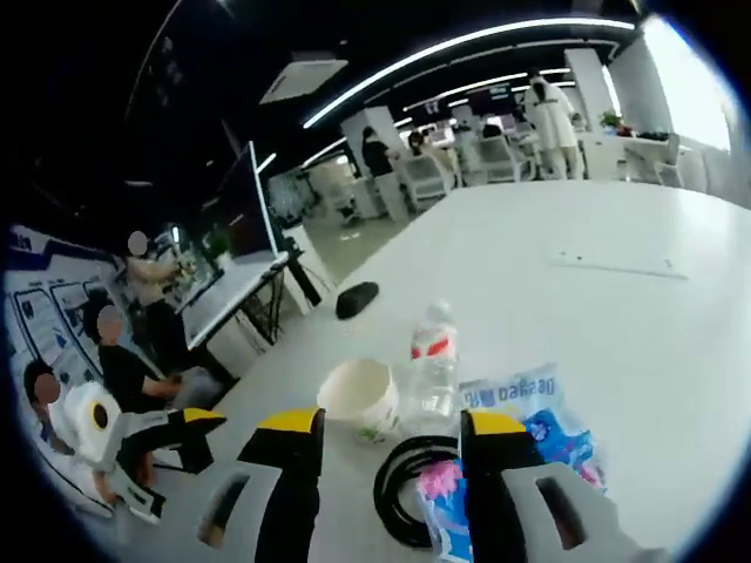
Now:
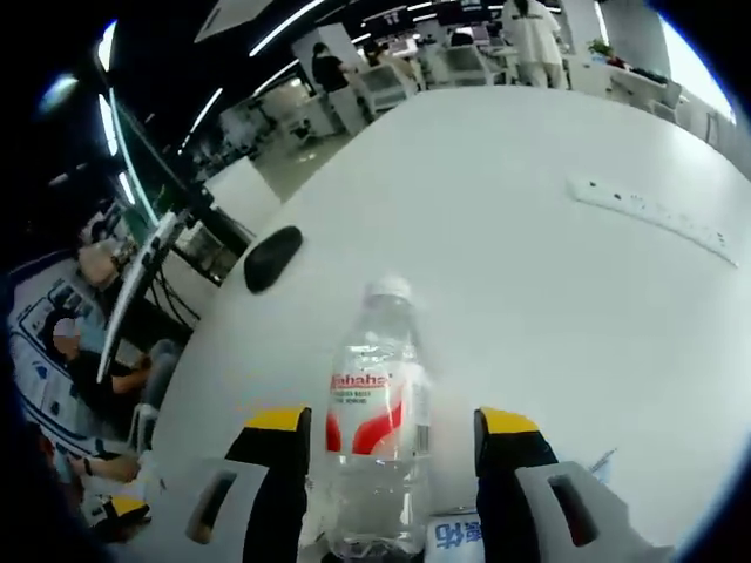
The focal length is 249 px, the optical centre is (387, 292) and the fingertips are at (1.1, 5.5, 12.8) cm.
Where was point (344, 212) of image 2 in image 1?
[408, 275]
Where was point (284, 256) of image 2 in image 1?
[366, 298]
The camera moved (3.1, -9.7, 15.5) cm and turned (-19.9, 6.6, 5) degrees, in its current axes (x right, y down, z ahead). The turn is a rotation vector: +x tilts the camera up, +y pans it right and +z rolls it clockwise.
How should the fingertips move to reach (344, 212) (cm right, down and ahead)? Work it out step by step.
Match in image 1: (408, 275)
Lens distortion: too large to triangulate
Depth by eye ≈ 31.4 cm
Right of the camera ≈ -5.7 cm
Down from the camera ≈ -10.6 cm
From the fingertips = (right, down, depth) − fingertips = (-5.7, -10.6, 31.4) − (1.1, 5.5, 12.8) = (-6.8, -16.1, 18.6) cm
Between the fingers? no
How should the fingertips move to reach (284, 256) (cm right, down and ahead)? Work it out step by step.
Match in image 1: (366, 298)
Lens distortion: too large to triangulate
Depth by eye ≈ 28.5 cm
Right of the camera ≈ -12.7 cm
Down from the camera ≈ -4.4 cm
From the fingertips = (right, down, depth) − fingertips = (-12.7, -4.4, 28.5) − (1.1, 5.5, 12.8) = (-13.8, -9.9, 15.7) cm
Between the fingers? no
